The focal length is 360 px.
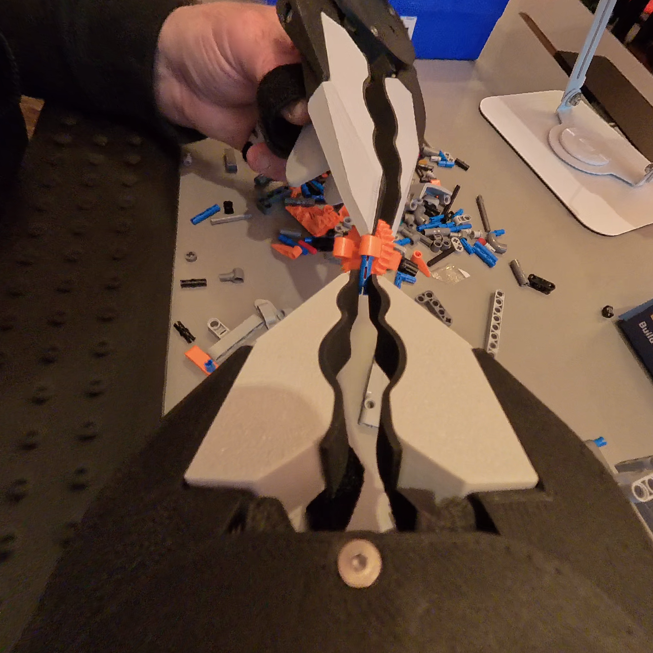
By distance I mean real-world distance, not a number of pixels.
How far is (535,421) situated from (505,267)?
0.850ft

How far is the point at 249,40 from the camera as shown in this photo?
19.6 centimetres

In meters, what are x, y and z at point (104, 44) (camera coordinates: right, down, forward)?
(-0.145, -0.189, 0.252)

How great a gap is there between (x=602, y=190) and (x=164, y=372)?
1.448 feet

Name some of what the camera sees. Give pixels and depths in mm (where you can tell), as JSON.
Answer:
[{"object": "white stand", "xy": [583, 155], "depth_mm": 365}, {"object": "orange gear", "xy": [367, 247], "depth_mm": 149}, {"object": "blue pin", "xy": [364, 275]}, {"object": "table", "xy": [564, 324], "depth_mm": 272}]

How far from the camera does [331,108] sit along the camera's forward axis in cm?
14.8

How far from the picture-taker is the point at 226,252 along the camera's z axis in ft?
0.902

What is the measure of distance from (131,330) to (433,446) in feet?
0.657

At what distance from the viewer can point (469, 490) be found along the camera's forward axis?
6.2cm

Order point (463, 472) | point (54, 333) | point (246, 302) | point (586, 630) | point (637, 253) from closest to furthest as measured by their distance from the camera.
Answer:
point (586, 630), point (463, 472), point (54, 333), point (246, 302), point (637, 253)

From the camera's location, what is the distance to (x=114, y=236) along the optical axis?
24.7 centimetres

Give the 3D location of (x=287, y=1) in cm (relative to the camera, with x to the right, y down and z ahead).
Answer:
(-1.6, -14.1, 15.4)

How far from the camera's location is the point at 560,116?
1.325 ft

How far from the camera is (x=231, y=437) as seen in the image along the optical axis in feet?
0.243

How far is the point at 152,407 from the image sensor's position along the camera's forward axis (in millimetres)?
210

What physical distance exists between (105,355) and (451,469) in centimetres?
20.2

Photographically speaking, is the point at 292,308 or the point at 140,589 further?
the point at 292,308
